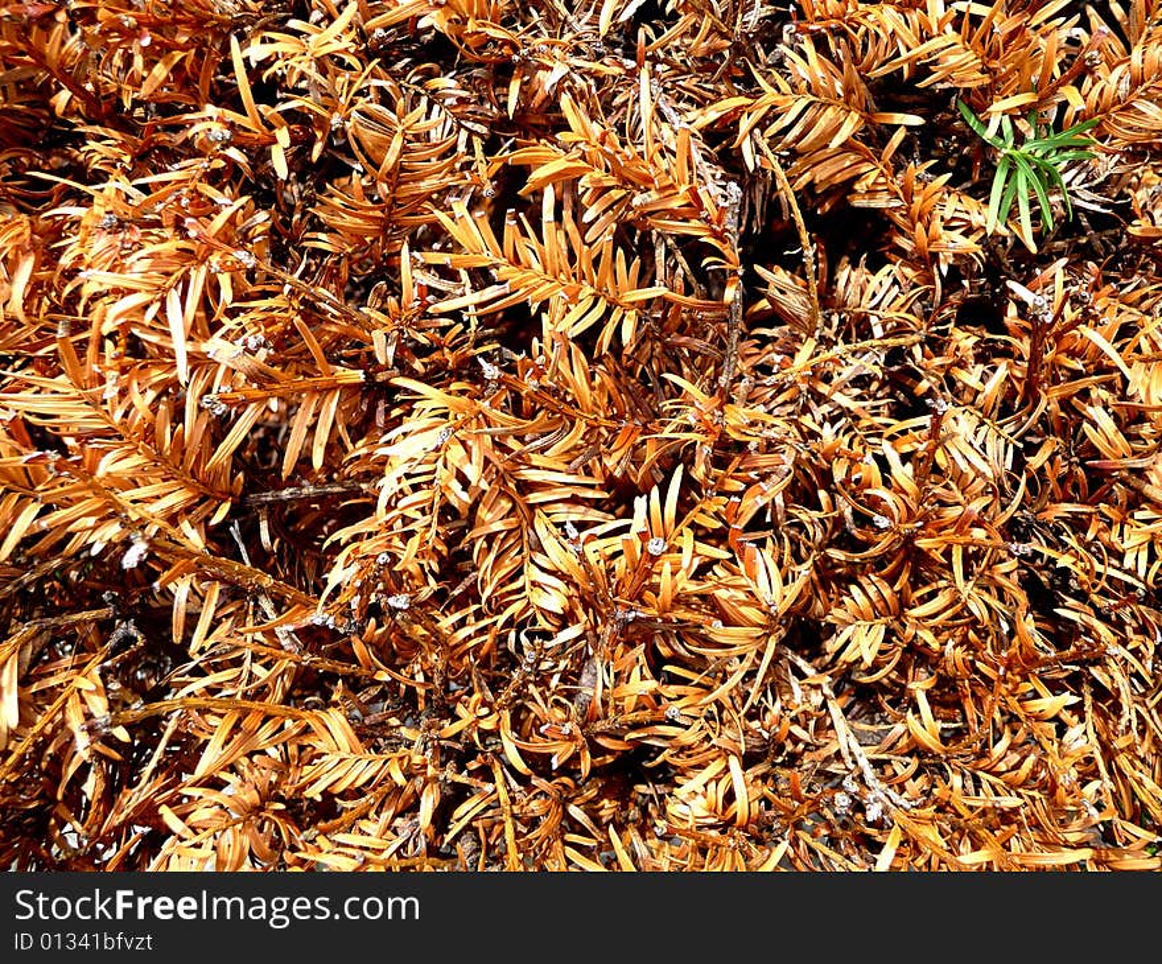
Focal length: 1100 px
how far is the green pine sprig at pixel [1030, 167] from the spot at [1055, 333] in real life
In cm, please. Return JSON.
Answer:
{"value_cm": 5.8}
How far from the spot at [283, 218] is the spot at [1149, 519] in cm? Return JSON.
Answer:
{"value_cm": 32.8}
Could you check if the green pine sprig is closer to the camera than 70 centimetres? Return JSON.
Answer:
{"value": true}
